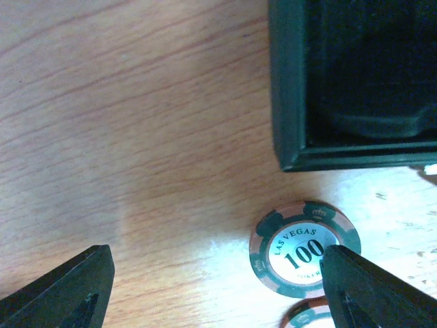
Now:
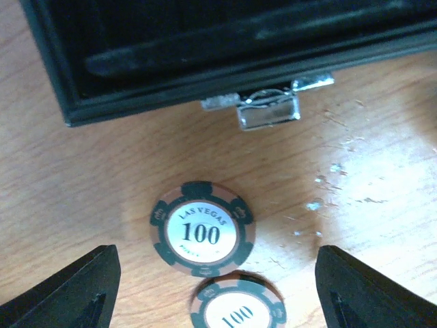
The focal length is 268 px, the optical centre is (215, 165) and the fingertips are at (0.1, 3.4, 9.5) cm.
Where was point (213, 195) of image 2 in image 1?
[333, 220]
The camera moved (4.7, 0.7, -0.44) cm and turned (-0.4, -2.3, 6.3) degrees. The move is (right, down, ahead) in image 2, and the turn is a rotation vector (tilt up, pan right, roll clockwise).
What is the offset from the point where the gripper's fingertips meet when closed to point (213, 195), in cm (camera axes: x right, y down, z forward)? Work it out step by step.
Same point in image 1: (333, 220)
Lens distortion: small
Corrected for the turn = (333, 220) rotated by (0.4, 2.3, -6.3) degrees = (351, 205)
Shift in x = 351 − 213 = 138 px
Pixels from centre = 351 − 215 = 136 px
Depth = (focal length × move right − pixels from centre × move ahead) / shift = (268 × 4.7 − 136 × (-0.44)) / 138 = (1259.6 − (-59.84)) / 138 = 1319.44 / 138 = 9.6 cm
Right of the camera = (x − centre x) × depth / focal length = (213 − 215) × 9.6 / 268 = -0.1 cm
Down from the camera = (y − centre y) × depth / focal length = (195 − 165) × 9.6 / 268 = 1.1 cm
Offset = (right, down, depth) − fingertips = (-0.1, 1.1, 9.6) − (0.1, 3.4, 9.5) = (-0.2, -2.3, 0.1) cm
If I closed now, would that point be between the fingertips? no
